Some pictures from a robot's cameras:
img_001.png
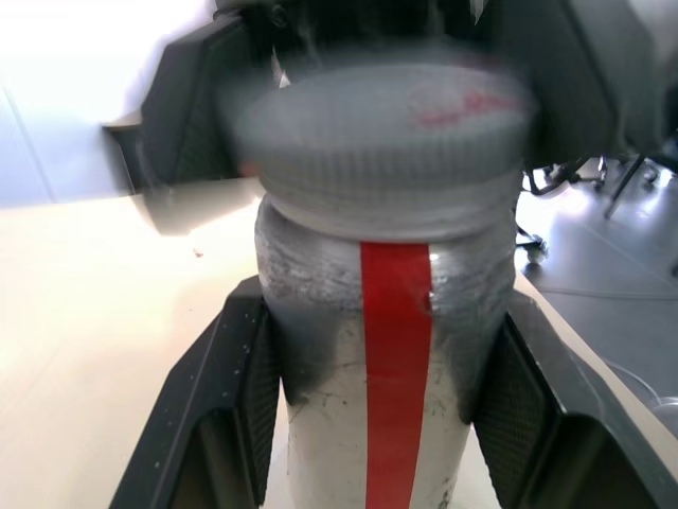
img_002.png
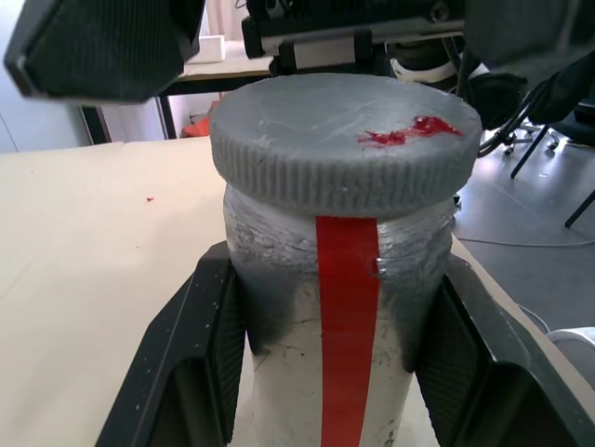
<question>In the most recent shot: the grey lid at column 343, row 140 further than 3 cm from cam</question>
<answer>yes</answer>
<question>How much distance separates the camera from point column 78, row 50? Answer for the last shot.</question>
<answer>7.4 cm</answer>
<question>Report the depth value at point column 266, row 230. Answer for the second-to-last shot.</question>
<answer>6.5 cm</answer>
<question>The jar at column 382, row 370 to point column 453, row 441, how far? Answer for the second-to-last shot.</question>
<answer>2.8 cm</answer>
